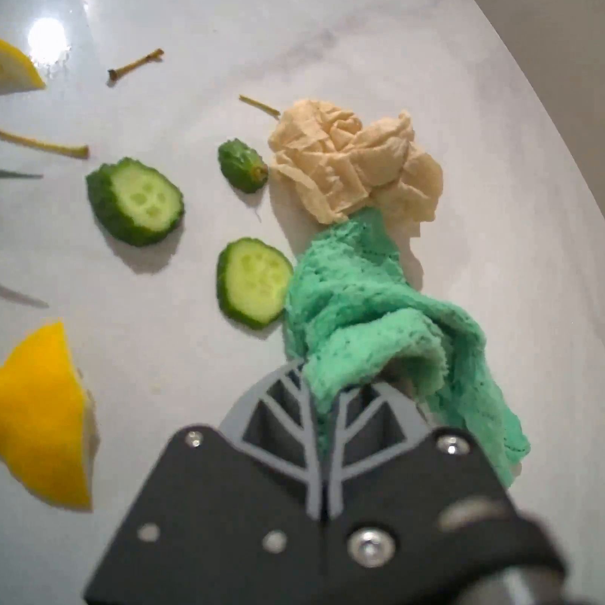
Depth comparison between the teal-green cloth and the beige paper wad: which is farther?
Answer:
The beige paper wad, by depth.
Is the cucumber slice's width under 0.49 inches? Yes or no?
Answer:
No
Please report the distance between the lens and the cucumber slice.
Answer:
4.7 inches, roughly.
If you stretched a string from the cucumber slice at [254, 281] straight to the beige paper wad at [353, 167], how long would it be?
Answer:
Straight line: 2.3 inches.
